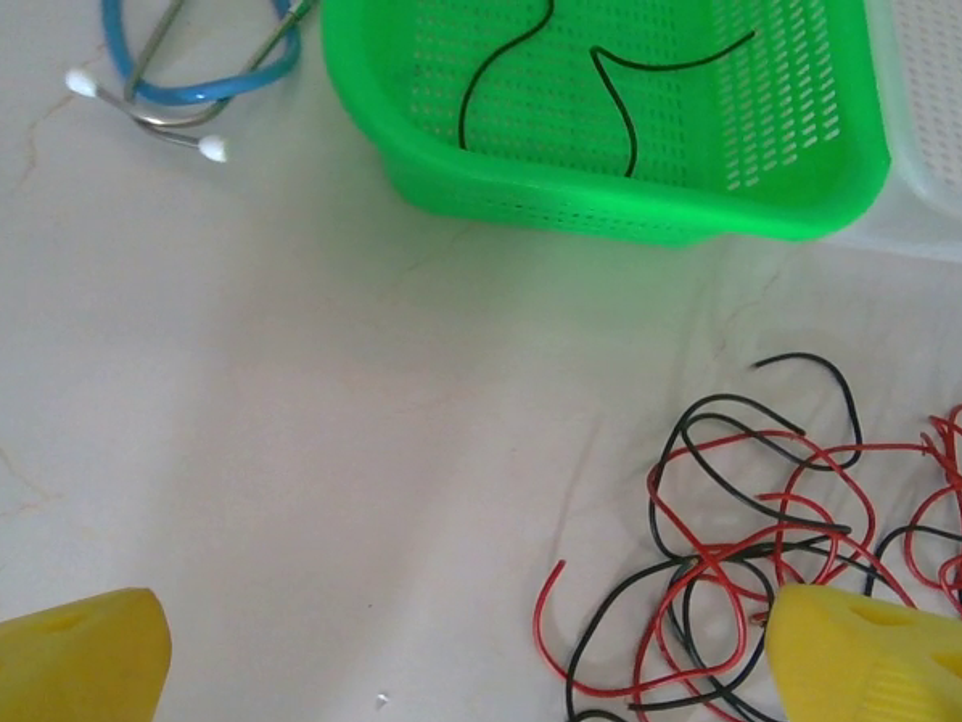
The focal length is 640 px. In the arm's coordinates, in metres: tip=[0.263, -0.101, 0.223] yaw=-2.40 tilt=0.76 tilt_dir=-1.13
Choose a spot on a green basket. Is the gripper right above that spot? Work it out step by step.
Green basket: pixel (584, 200)
Going straight down, the gripper lands at: (346, 579)
Error right in the image ≈ 0.081 m
Error up in the image ≈ 0.147 m
Image right, in the arm's axes = (cos(yaw), sin(yaw)) = (cos(-2.40), sin(-2.40)) = (-0.737, -0.675)
Image up, in the arm's axes = (-sin(yaw), cos(yaw)) = (0.675, -0.737)
Move = error right × image right + error up × image up = 0.081 × (-0.737, -0.675) + 0.147 × (0.675, -0.737) = (0.040, -0.163) m
Goal = tip + move = (0.263, -0.101) + (0.040, -0.163) = (0.303, -0.264) m
Length of the move = √(0.040² + (-0.163)²) = 0.168 m
Lined up (within 0.02 m)? 0.168 ≥ 0.02, so no
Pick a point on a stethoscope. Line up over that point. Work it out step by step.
Stethoscope: pixel (184, 90)
Going straight down, the gripper lands at: (346, 579)
Error right in the image ≈ -0.087 m
Error up in the image ≈ 0.225 m
Image right, in the arm's axes = (cos(yaw), sin(yaw)) = (cos(-2.40), sin(-2.40)) = (-0.737, -0.675)
Image up, in the arm's axes = (-sin(yaw), cos(yaw)) = (0.675, -0.737)
Move = error right × image right + error up × image up = -0.087 × (-0.737, -0.675) + 0.225 × (0.675, -0.737) = (0.216, -0.107) m
Goal = tip + move = (0.263, -0.101) + (0.216, -0.107) = (0.479, -0.208) m
Length of the move = √(0.216² + (-0.107)²) = 0.241 m
Lined up to begin with (within 0.02 m)? 0.241 ≥ 0.02, so no
